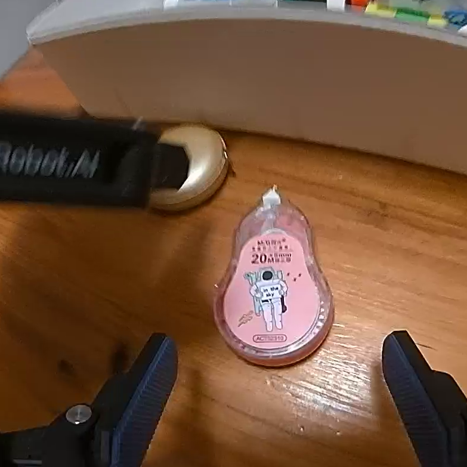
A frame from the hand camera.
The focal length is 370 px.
[request] Work out how far the white bin seen at [327, 74] is from the camera's viewpoint. Round it. Reply in plain English.
[reply] Approximately 14 cm.
[request] how far is it the white bin seen at [327, 74] to the pink correction tape dispenser seen at [274, 298]
Round it. Reply in plain English.
[reply] Close to 10 cm.
[request] I need the width of the pink correction tape dispenser. Round it. Reply in plain English.
[reply] Close to 4 cm.
